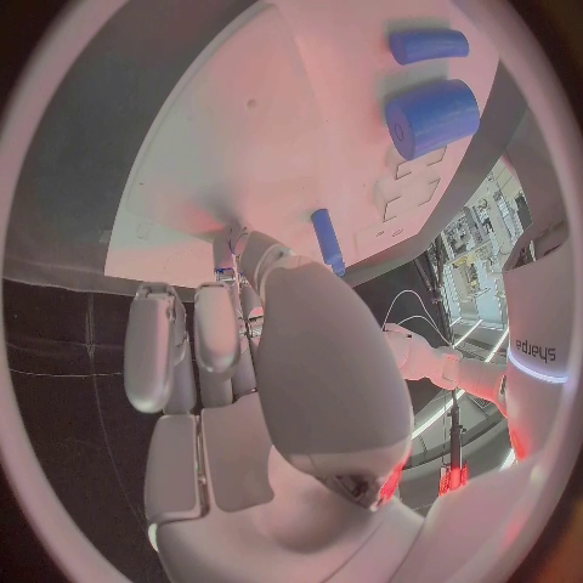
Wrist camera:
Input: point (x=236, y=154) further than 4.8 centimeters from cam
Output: Yes.
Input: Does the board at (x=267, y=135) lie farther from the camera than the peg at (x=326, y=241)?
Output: No.
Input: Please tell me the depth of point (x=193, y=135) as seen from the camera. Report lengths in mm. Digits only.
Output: 62
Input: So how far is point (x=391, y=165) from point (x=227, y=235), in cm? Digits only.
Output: 15.2
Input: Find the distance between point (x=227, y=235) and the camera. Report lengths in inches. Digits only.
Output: 5.3
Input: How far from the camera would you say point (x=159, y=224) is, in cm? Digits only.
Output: 10.7
